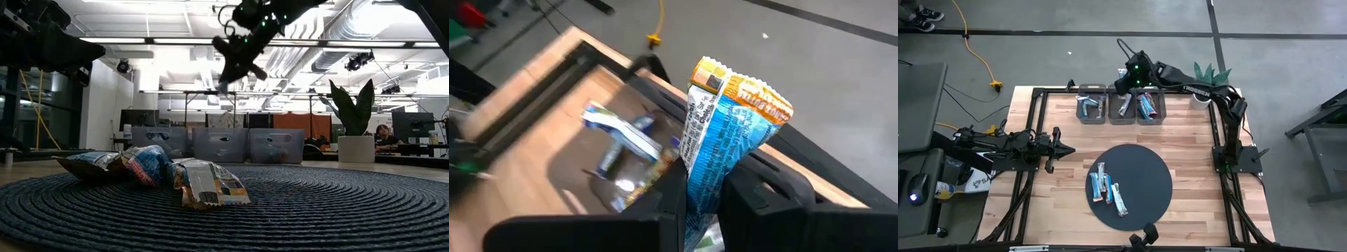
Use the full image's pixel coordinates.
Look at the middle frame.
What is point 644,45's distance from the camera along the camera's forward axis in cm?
177.7

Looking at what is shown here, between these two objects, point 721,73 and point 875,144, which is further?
point 875,144

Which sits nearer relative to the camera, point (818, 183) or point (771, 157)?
point (771, 157)

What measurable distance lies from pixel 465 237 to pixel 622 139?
1.086 feet

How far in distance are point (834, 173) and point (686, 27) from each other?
149.8 cm

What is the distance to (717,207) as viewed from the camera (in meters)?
0.09

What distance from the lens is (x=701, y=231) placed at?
0.09 meters

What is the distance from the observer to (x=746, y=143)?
0.08m

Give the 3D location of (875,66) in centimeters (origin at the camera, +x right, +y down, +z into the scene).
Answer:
(109.4, -33.7, 123.8)

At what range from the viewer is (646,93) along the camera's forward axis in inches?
14.94

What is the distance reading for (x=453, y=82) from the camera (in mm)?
679

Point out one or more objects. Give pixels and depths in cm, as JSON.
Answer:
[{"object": "light-blue foil-wrapped bar", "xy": [719, 136], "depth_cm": 8.2}]

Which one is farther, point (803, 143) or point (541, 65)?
point (803, 143)

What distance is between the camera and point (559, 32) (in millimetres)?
2163

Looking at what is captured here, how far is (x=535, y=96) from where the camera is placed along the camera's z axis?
486 mm

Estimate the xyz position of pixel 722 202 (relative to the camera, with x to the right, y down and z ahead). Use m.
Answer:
(0.017, 0.028, 0.083)

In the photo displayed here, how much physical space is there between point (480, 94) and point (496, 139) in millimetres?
434
